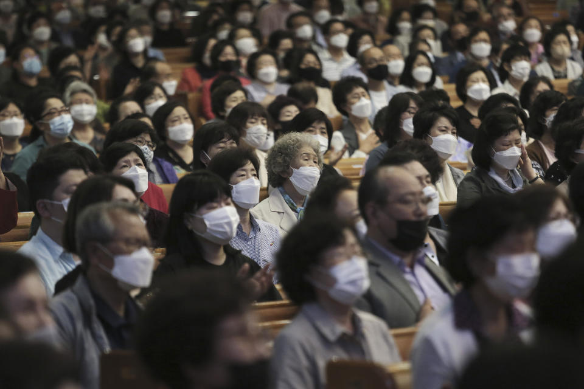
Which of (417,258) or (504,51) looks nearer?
(417,258)

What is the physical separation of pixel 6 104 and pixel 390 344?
7154 millimetres

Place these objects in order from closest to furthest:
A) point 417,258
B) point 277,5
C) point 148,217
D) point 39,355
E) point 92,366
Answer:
point 39,355 → point 92,366 → point 417,258 → point 148,217 → point 277,5

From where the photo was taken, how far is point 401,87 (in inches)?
601

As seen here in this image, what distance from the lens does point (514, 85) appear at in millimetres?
15734

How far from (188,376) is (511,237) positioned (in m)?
1.29

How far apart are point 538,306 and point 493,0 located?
1871 centimetres

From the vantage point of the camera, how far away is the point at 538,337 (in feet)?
12.7

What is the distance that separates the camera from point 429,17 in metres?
21.4

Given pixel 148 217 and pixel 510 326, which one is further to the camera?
pixel 148 217

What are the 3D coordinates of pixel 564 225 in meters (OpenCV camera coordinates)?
(0.90, 0.10, 6.04)

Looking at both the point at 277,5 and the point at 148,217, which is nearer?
the point at 148,217

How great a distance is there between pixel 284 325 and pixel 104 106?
9170mm

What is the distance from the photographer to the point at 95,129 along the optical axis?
13367mm

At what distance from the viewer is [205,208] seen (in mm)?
6867

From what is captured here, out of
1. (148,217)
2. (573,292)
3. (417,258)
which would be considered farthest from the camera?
(148,217)

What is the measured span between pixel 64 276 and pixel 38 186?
85cm

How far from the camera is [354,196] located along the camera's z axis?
6.70 meters

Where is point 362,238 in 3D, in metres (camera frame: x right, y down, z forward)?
(0.25, 0.16, 6.54)

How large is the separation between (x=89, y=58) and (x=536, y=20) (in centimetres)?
472

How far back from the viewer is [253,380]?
3.97 meters

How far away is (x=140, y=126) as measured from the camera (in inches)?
395

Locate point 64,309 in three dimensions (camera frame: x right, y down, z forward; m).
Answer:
(-0.66, 0.33, 5.29)
